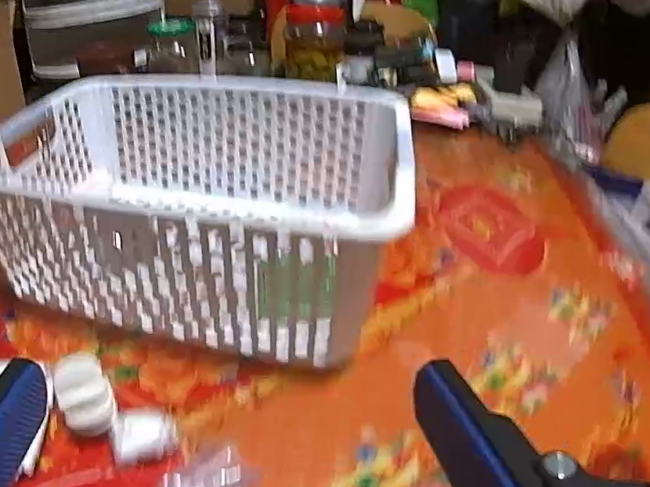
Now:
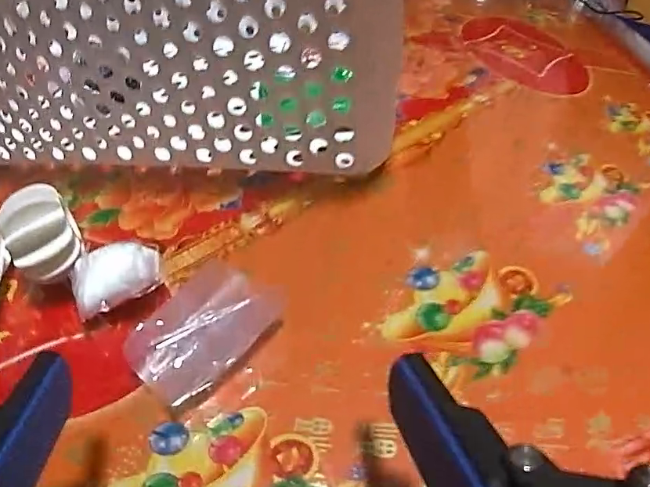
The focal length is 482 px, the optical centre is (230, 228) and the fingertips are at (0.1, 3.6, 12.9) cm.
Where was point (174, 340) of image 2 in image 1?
out of view
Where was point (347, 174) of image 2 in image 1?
[320, 366]
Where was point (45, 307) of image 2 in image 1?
[83, 446]
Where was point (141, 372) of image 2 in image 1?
out of view
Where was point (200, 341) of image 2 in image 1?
out of view
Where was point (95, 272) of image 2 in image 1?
[129, 436]
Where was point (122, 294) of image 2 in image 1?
[149, 455]
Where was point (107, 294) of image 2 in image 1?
[138, 454]
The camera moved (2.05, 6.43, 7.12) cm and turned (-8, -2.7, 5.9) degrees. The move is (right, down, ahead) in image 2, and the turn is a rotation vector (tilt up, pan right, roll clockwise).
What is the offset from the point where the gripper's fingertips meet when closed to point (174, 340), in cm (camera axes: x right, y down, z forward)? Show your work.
Same point in image 1: out of view, so can't triangulate
Estimated depth ≈ 16.9 cm
Right of the camera = (x - centre x) × depth / focal length = (174 - 230) × 16.9 / 482 = -2.0 cm
Down from the camera = (y - centre y) × depth / focal length = (340 - 228) × 16.9 / 482 = 3.9 cm
From the fingertips = (right, down, depth) - fingertips = (-2.0, 3.9, 16.9) - (0.1, 3.6, 12.9) = (-2.1, 0.3, 4.0) cm
Between the fingers? no
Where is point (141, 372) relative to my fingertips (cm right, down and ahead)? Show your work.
Same point in image 1: out of view, so can't triangulate
Estimated depth ≈ 16.6 cm
Right of the camera ≈ -3.2 cm
Down from the camera ≈ 5.2 cm
From the fingertips = (right, down, depth) - fingertips = (-3.2, 5.2, 16.6) - (0.1, 3.6, 12.9) = (-3.3, 1.6, 3.7) cm
Between the fingers? no
